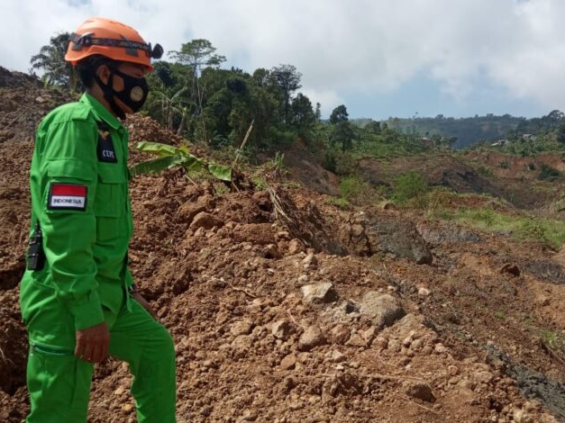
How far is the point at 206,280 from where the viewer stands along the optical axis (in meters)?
4.14

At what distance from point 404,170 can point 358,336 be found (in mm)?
40779

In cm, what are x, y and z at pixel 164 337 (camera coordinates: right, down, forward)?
(-45, 48, 223)

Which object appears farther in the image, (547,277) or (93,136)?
(547,277)

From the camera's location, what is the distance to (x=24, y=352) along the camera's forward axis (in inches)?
136

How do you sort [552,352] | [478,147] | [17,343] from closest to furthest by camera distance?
[17,343] → [552,352] → [478,147]

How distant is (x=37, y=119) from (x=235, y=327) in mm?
6786

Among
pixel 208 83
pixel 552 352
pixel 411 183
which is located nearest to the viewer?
pixel 552 352

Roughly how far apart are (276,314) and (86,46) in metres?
2.10

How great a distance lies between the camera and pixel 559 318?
9.46m

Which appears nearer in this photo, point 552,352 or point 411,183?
point 552,352

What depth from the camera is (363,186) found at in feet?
74.2

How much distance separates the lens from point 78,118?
6.34 feet

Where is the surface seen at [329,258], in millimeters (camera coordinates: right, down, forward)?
(370, 373, 4601)

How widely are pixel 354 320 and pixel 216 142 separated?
22469mm

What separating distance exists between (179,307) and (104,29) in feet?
7.38

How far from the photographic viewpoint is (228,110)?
95.5ft

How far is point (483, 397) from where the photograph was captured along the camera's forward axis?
2.98 m

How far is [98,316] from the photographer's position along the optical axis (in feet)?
6.23

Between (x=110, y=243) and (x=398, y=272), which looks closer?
(x=110, y=243)

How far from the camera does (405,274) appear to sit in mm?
7378

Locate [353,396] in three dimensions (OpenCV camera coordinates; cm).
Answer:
(36, 94, 297)

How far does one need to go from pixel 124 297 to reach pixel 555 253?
14.8 metres
